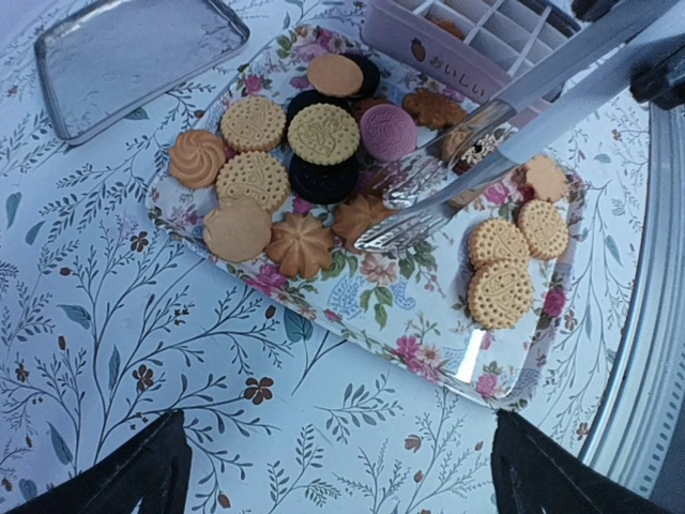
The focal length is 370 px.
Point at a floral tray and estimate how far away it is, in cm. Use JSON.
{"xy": [400, 307], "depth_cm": 23.1}
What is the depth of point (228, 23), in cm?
28.1
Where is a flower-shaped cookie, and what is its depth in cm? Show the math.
Position in the image: (301, 245)
Endpoints: (269, 244), (332, 248)
Apparent size = √((332 - 269)² + (248 - 244)²) = 63 px
Actual size ≈ 3.9 cm
Distance = focal length × actual size / apparent size = 370 × 3.9 / 63 = 22.9 cm
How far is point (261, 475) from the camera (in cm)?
19.4
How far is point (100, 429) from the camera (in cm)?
18.6
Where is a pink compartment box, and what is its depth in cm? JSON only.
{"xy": [510, 34], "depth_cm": 27.0}
